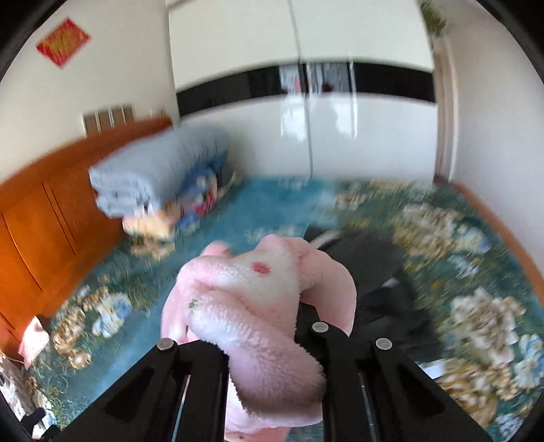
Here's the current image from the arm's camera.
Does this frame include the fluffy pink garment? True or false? True.
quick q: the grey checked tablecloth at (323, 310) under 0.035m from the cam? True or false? There isn't a grey checked tablecloth in this view.
